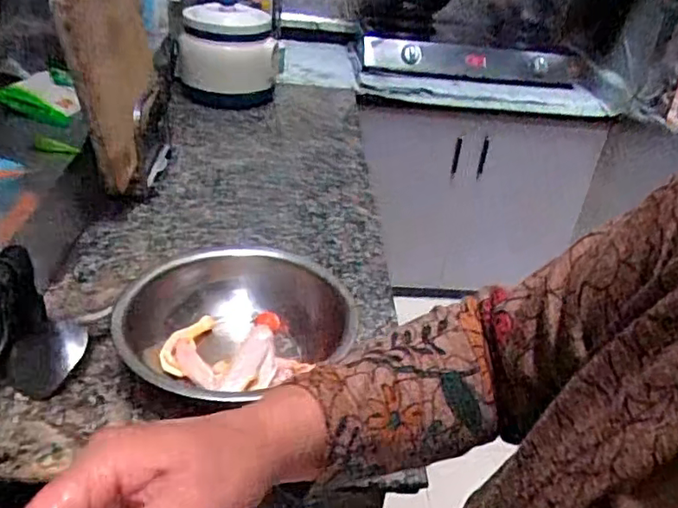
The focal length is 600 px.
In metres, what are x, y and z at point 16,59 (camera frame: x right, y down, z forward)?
(-0.587, -0.356, 1.099)

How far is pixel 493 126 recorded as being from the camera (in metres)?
1.800

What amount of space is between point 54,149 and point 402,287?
4.372 feet

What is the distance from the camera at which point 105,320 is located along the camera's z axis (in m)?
0.762

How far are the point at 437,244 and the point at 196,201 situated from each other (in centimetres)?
111.8

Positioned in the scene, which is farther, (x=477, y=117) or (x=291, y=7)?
(x=291, y=7)

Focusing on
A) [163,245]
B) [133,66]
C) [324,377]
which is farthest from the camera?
[133,66]

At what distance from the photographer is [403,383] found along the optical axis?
1.142 feet

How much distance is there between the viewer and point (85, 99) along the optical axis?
0.916 metres

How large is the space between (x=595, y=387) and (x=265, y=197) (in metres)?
0.893

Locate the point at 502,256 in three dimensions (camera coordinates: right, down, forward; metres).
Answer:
(0.578, 0.008, 2.095)

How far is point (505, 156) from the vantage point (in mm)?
1855

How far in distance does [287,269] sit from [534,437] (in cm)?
51.8

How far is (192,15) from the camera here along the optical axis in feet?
4.659

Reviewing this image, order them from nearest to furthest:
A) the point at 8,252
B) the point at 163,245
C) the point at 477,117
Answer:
the point at 8,252
the point at 163,245
the point at 477,117

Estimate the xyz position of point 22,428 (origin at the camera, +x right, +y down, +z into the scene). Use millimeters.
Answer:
(-337, 186, 641)

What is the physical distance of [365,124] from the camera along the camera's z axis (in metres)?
1.683

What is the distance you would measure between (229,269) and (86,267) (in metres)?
0.246

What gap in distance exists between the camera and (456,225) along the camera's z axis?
6.591 feet

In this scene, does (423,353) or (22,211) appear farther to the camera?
(22,211)

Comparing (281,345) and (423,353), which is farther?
(281,345)

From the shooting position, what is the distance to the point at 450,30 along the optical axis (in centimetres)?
194.6

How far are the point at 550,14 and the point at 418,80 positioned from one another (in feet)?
1.564
